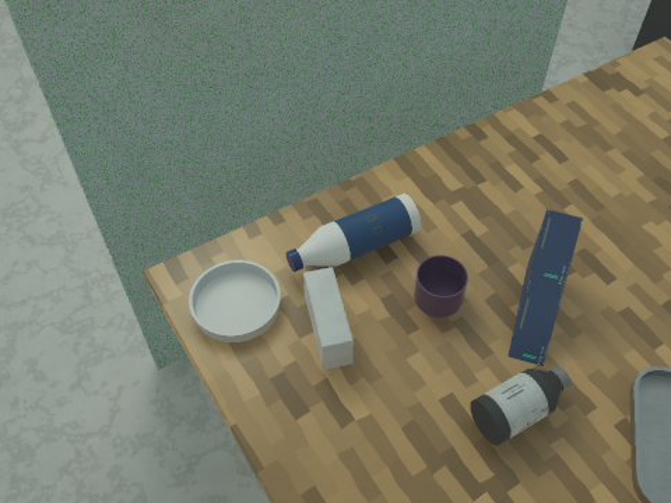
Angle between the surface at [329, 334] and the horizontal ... 0 degrees
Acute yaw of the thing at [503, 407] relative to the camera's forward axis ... 61 degrees
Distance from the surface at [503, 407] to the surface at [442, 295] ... 204 mm
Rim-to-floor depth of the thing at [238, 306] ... 19 mm
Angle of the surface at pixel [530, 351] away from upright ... 51 degrees
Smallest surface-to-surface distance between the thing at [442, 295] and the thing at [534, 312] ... 75 mm
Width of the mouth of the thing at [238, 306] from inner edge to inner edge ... 112 mm
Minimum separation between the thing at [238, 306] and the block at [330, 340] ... 33 mm
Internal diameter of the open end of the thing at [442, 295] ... 65 mm
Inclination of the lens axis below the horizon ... 53 degrees
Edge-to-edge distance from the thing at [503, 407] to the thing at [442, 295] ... 127 mm
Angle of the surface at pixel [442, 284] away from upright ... 89 degrees
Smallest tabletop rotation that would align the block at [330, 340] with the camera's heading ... 13 degrees
